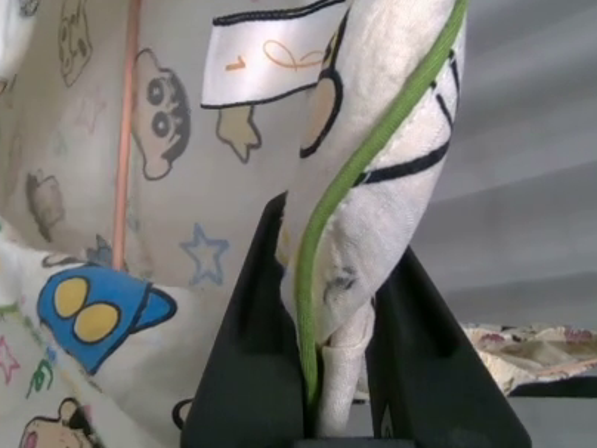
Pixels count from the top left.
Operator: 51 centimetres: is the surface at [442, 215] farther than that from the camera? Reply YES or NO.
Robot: YES.
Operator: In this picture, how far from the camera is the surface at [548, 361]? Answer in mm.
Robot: It's roughly 527 millimetres from the lens.
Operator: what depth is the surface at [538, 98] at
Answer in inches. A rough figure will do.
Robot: Somewhere near 40 inches.
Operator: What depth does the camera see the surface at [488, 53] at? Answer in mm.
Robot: Somewhere near 1079 millimetres.
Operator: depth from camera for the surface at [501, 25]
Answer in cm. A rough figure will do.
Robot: Looks like 106 centimetres.
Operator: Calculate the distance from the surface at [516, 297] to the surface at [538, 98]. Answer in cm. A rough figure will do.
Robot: Roughly 43 centimetres in a straight line.
